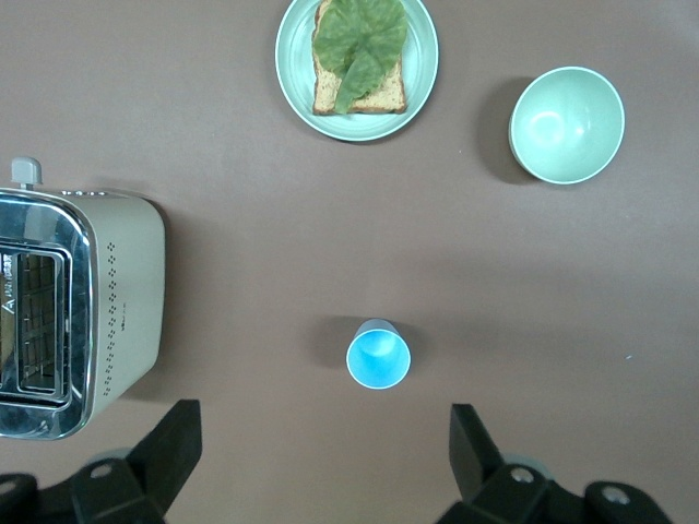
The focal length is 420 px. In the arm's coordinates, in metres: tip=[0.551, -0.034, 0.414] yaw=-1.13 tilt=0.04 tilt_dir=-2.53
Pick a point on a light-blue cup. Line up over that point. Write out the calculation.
Light-blue cup: at (377, 354)
Going straight down, the gripper lands at: (343, 274)
Error right in the image ≈ 0.044 m
Error up in the image ≈ -0.110 m
Image right, in the arm's axes = (cos(yaw), sin(yaw)) = (cos(-1.13), sin(-1.13)) = (0.427, -0.904)
Image up, in the arm's axes = (-sin(yaw), cos(yaw)) = (0.904, 0.427)
Move = error right · image right + error up · image up = 0.044 · (0.427, -0.904) + (-0.110) · (0.904, 0.427) = (-0.081, -0.087) m
Target = tip + move = (0.551, -0.034) + (-0.081, -0.087) = (0.470, -0.121) m
Length of the move = √((-0.081)² + (-0.087)²) = 0.119 m
Lined up before moving (within 0.02 m)? 0.119 ≥ 0.02, so no
